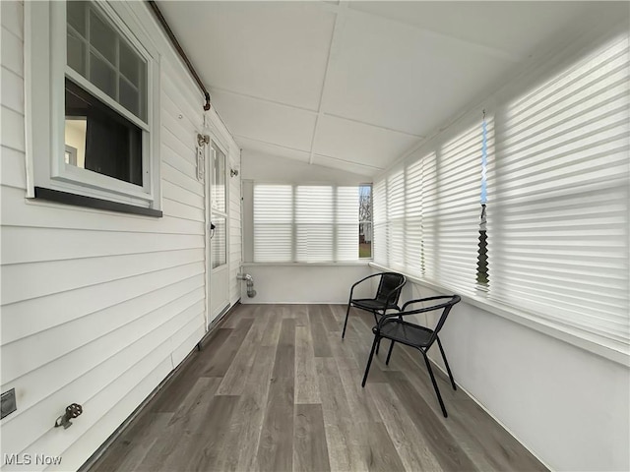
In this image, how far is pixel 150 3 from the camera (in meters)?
1.69

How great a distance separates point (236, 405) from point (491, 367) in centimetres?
169

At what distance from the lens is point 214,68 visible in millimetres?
2320

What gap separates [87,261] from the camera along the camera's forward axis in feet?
4.05

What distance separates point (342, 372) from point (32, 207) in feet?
7.16

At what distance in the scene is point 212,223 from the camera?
3.00 meters

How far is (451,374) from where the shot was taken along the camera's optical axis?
77.2 inches

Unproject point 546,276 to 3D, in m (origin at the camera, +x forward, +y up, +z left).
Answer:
(1.34, -0.21, -1.20)

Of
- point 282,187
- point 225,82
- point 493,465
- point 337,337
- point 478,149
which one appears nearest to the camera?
point 493,465

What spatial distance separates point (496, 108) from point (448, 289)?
4.45 feet

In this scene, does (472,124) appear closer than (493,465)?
No

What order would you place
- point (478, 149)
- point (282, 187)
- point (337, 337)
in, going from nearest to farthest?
point (478, 149), point (337, 337), point (282, 187)

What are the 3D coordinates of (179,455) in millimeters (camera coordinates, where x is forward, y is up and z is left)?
(1340, -1145, 704)

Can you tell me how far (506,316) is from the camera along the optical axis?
1510 millimetres

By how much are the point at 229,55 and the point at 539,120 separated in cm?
217

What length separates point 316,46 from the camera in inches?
70.0

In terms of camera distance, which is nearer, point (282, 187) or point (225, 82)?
point (225, 82)

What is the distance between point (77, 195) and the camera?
115 cm

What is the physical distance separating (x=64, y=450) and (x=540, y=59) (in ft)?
9.78

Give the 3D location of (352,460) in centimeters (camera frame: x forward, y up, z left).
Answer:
(131, -115, -19)

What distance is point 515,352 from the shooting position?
148cm

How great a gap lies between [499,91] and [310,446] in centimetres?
243

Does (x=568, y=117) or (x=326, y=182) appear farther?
(x=326, y=182)
